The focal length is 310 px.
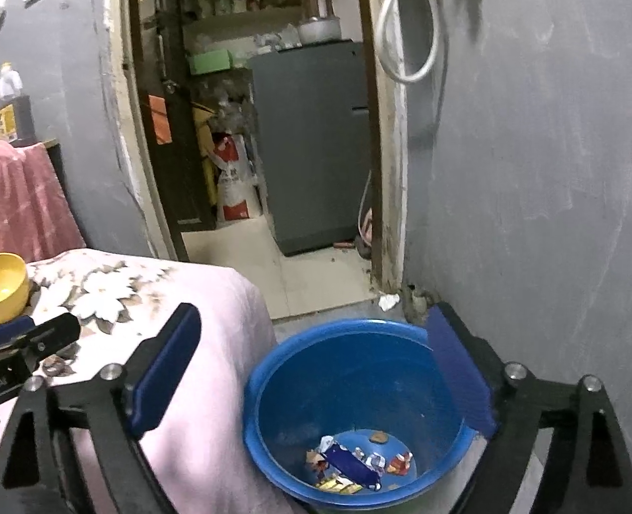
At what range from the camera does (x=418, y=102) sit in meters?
0.728

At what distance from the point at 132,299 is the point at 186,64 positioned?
1.477m

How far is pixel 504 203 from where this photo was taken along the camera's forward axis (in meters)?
0.568

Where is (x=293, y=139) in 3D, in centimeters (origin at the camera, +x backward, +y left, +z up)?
(-107.8, 8.3, 43.5)

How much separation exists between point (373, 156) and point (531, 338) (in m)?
0.691

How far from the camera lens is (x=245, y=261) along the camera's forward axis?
1370 mm

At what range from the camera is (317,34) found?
1003 mm

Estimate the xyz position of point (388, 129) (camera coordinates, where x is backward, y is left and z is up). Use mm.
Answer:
(-790, -205, 353)

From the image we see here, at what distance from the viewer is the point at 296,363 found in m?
0.407

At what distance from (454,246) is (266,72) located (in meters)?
0.849

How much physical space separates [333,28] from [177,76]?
0.814 meters

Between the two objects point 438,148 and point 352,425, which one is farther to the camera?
point 438,148

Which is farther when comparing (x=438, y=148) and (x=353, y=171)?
(x=353, y=171)

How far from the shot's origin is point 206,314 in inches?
14.04

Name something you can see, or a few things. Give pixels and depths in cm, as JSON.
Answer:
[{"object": "blue tub", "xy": [266, 408], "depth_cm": 34.5}]

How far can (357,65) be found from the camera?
996mm

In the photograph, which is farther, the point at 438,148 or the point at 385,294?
the point at 385,294

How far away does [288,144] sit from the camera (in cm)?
108.4
